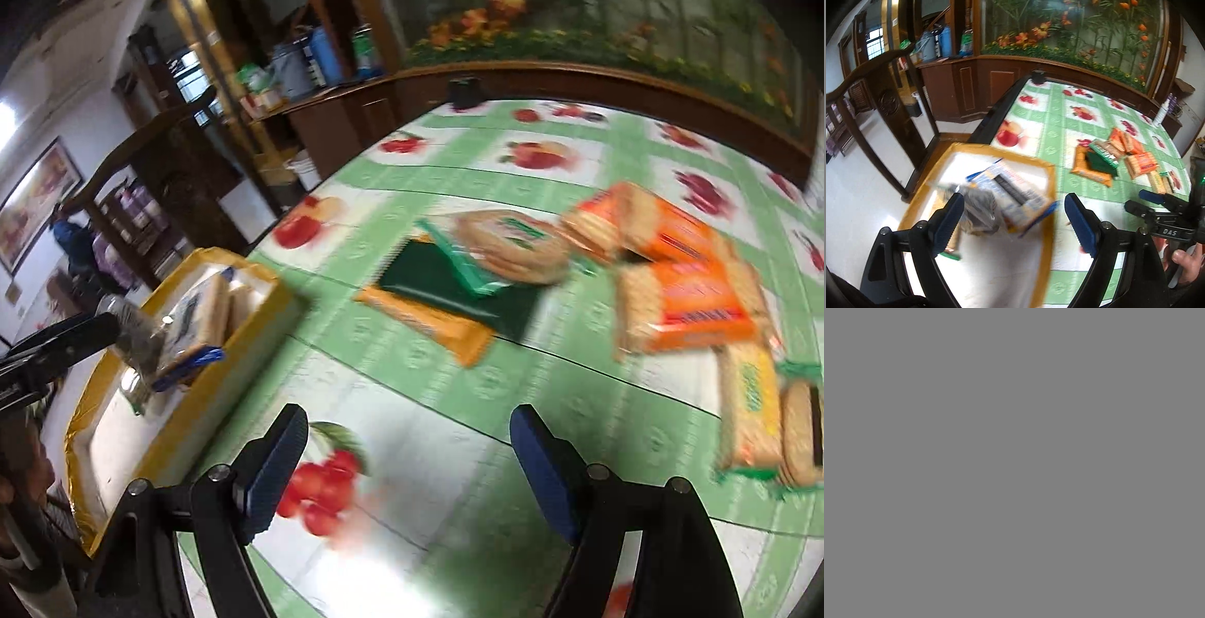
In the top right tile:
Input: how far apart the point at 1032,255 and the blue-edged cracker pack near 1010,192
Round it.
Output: 4 inches
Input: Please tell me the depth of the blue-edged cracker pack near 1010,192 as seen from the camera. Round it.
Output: 7 inches
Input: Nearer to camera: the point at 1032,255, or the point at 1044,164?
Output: The point at 1032,255
